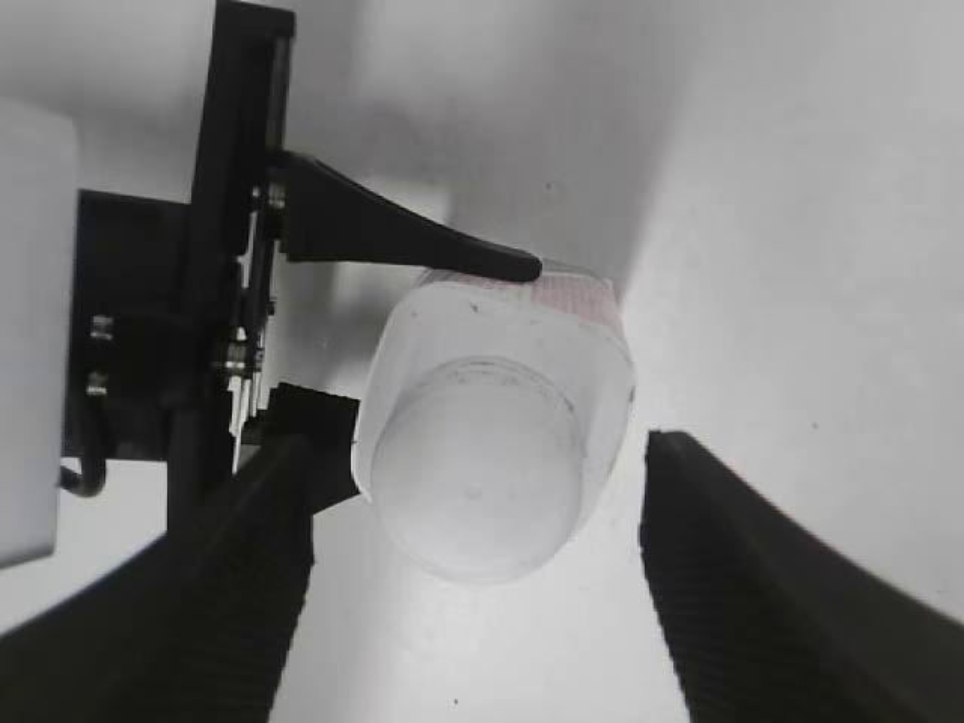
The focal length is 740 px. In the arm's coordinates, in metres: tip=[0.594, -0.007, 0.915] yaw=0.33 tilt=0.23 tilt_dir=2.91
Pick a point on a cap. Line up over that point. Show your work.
Cap: at (475, 485)
Where the gripper would land: (488, 460)
Error right in the image ≈ -0.002 m
Error up in the image ≈ -0.005 m
Image right, in the arm's axes = (cos(yaw), sin(yaw)) = (cos(0.33), sin(0.33)) = (0.946, 0.324)
Image up, in the arm's axes = (-sin(yaw), cos(yaw)) = (-0.324, 0.946)
Move = error right * image right + error up * image up = -0.002 * (0.946, 0.324) + (-0.005) * (-0.324, 0.946) = (0.000, -0.005) m
Goal = tip + move = (0.594, -0.007) + (0.000, -0.005) = (0.594, -0.012) m
Length of the move = sqrt(0.000^2 + (-0.005)^2) = 0.005 m
Lined up to begin with (within 0.02 m)? 0.005 < 0.02, so yes
